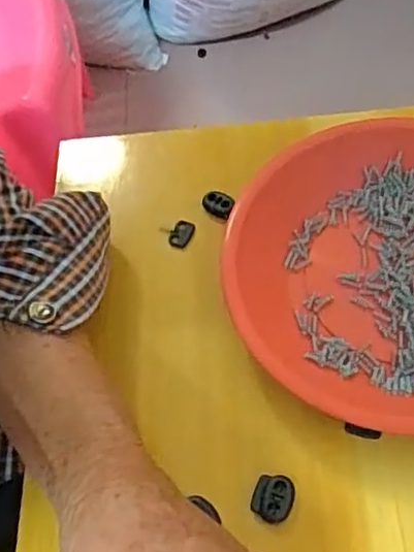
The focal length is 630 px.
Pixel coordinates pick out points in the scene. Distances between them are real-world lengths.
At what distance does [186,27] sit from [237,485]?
0.995 m

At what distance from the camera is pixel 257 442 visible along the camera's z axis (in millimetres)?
307

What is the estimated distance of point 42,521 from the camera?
31.2 cm

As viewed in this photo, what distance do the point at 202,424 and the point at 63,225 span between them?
12.4 centimetres

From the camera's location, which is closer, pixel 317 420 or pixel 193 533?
pixel 193 533

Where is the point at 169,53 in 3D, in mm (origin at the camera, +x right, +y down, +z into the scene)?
(-66, -414, 1194)

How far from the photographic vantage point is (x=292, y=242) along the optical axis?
1.202ft

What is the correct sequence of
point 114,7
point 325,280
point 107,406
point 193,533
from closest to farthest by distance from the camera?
point 193,533 → point 107,406 → point 325,280 → point 114,7

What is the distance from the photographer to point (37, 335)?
11.77 inches

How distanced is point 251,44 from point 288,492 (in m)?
1.065

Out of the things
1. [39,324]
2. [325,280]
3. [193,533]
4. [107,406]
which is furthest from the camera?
[325,280]

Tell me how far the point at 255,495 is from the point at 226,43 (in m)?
1.040

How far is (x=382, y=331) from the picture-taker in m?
0.329

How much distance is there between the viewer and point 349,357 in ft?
1.058

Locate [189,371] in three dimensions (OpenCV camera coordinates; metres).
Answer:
(-0.009, 0.052, 0.340)

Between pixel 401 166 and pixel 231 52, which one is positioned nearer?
pixel 401 166

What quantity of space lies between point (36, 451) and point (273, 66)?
1074 millimetres

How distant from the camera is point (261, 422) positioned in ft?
1.025

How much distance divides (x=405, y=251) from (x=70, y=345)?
0.190m

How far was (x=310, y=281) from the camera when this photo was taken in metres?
0.355

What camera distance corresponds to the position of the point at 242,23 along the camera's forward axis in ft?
3.638

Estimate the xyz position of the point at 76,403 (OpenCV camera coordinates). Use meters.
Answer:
(-0.055, 0.055, 0.272)

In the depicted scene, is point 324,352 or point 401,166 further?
point 401,166
